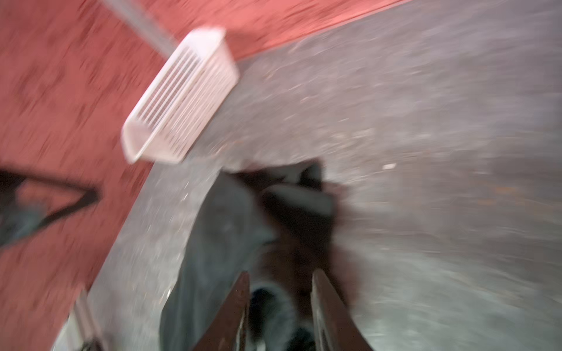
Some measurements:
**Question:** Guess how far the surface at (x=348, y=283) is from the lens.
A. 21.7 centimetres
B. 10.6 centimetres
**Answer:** A

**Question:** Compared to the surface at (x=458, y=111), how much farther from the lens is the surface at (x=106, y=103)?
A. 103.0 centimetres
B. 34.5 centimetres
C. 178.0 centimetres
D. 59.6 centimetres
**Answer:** B

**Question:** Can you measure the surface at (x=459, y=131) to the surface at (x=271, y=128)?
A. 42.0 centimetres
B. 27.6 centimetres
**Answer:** B

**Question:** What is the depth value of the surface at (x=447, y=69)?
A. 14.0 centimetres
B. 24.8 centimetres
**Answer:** B

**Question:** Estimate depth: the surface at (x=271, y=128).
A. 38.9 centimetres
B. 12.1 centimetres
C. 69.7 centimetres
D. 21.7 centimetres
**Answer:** A

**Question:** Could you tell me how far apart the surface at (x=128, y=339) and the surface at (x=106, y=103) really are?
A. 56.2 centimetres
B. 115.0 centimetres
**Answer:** A

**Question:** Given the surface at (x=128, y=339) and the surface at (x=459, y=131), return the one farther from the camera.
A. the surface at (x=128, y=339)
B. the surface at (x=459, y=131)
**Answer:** A

